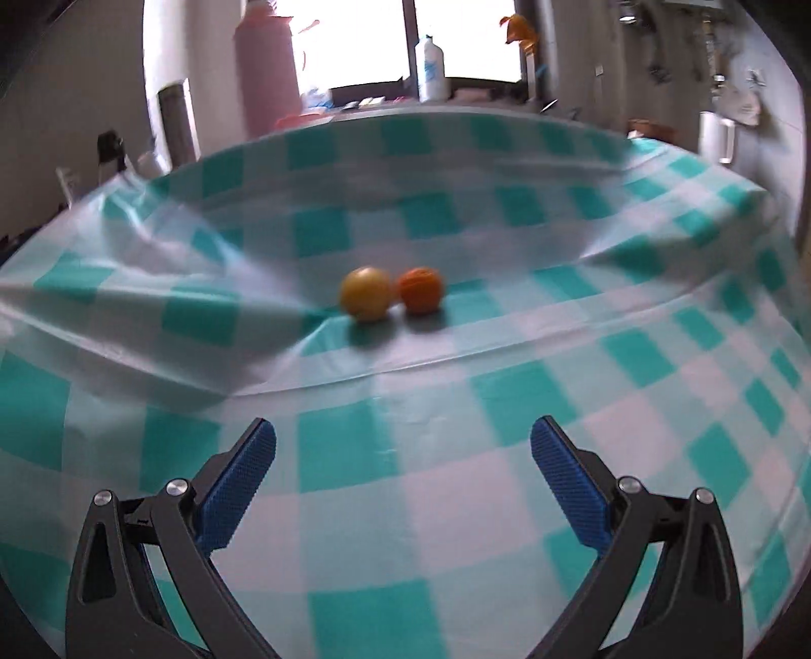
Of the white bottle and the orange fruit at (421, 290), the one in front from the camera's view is the orange fruit.
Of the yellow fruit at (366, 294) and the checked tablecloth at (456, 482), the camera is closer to the checked tablecloth.
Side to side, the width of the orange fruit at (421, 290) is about 3.8 centimeters.
